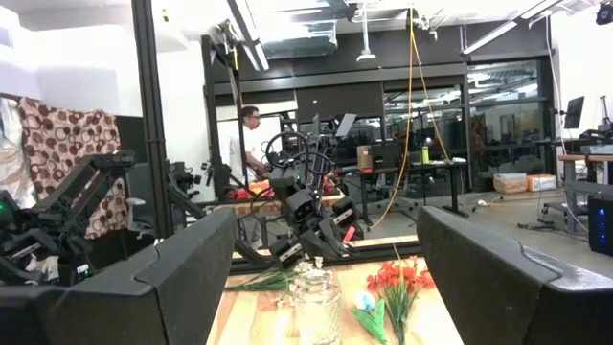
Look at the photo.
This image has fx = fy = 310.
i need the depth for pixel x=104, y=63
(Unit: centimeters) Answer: about 333.1 cm
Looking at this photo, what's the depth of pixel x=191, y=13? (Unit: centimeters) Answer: about 327.9 cm
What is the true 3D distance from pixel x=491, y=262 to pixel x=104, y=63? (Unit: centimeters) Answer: about 410.2 cm
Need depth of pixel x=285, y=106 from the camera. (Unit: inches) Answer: about 194.4 in
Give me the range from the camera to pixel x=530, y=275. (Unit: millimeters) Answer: about 62 mm
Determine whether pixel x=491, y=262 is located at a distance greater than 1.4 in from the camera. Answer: yep
